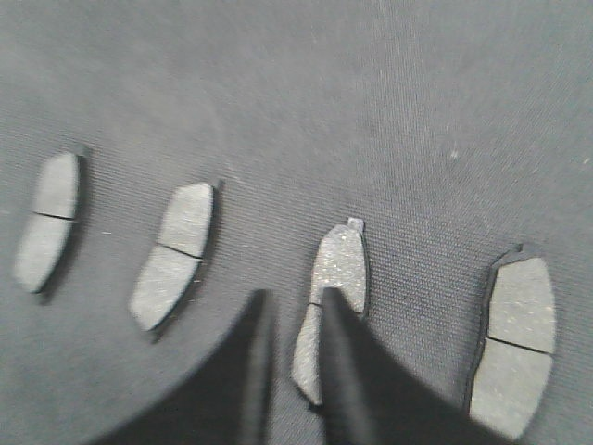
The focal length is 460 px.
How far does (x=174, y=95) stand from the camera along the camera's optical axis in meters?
0.34

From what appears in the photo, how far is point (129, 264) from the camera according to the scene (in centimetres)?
31.6

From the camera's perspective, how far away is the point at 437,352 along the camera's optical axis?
26.3cm

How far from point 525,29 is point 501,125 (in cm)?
6.6

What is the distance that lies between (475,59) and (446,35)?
0.03 metres

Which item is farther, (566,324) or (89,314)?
(89,314)

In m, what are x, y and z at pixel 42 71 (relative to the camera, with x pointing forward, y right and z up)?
(0.369, -0.205, 0.108)

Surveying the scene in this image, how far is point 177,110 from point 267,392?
0.931 feet

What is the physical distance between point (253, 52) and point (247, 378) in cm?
29.2

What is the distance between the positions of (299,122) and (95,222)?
16.1 cm

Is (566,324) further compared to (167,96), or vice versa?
(167,96)

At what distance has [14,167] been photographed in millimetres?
355

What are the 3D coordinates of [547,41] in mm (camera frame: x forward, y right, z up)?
(290, 152, 103)

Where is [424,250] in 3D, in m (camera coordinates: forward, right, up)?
(0.276, 0.074, -0.026)

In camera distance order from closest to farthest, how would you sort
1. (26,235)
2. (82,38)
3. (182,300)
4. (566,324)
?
(566,324) < (182,300) < (26,235) < (82,38)

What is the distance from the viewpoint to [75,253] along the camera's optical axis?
12.85 inches

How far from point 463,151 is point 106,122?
0.25 meters

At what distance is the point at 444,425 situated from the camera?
6.6 centimetres

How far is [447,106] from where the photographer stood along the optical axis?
0.29 meters

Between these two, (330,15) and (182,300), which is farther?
(330,15)

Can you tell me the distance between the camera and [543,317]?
0.799ft

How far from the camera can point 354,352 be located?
85 millimetres

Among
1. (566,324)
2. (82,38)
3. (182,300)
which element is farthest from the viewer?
(82,38)
